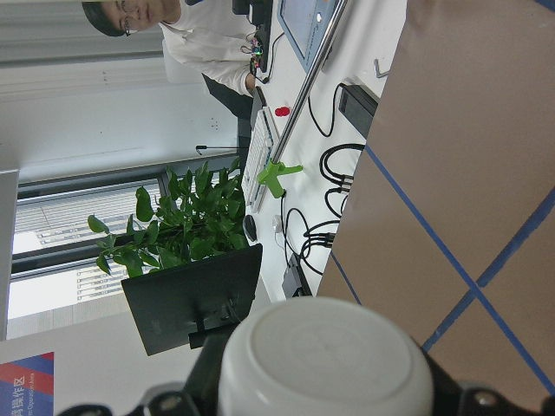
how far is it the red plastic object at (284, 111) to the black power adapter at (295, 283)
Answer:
18.5 inches
